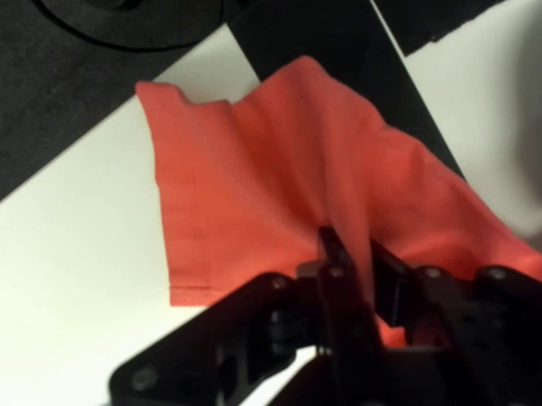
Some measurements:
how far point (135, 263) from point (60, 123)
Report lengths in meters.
1.077m
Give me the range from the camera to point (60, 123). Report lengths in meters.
1.128m
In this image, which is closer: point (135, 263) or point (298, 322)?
point (298, 322)
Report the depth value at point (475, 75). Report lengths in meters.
0.145m
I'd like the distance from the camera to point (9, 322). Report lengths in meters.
0.245m
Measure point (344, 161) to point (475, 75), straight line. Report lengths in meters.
0.054m
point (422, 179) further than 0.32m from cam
nope
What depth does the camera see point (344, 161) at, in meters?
0.149m
